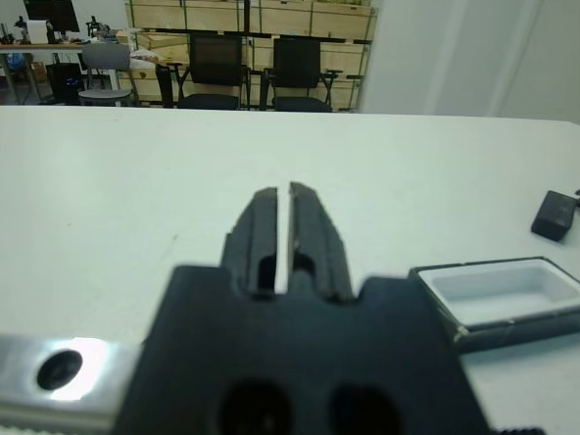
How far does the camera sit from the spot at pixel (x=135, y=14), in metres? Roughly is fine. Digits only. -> 2.4
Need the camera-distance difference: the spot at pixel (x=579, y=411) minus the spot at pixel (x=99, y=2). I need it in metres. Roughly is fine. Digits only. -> -2.8
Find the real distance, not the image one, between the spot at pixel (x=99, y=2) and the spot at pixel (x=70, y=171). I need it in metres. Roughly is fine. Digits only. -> 3.8
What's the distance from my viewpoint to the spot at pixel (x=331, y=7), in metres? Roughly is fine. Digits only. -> 2.2
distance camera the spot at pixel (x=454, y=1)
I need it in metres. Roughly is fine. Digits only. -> 2.1
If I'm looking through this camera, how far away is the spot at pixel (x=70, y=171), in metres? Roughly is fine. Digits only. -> 0.3
